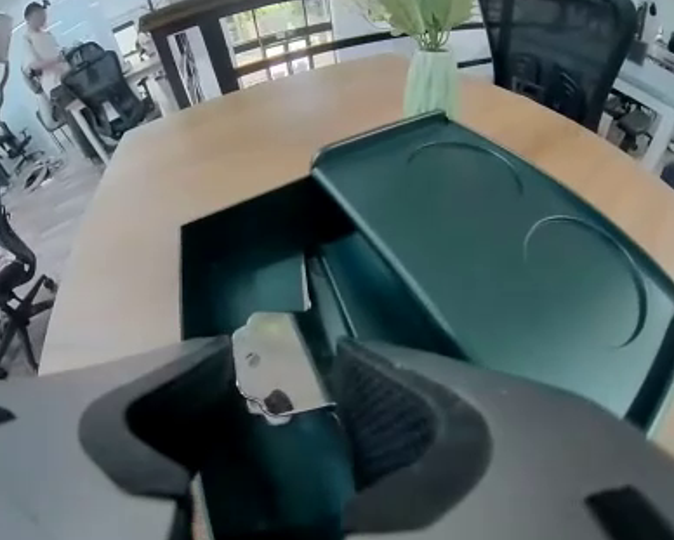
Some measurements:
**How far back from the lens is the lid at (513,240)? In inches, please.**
5.4 inches

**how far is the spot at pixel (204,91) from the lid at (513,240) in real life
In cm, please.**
88.5 centimetres

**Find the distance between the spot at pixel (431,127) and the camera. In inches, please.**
7.9 inches

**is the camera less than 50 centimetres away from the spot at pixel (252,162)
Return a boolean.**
true

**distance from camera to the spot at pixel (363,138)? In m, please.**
0.184 metres

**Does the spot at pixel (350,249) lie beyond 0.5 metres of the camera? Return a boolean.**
false

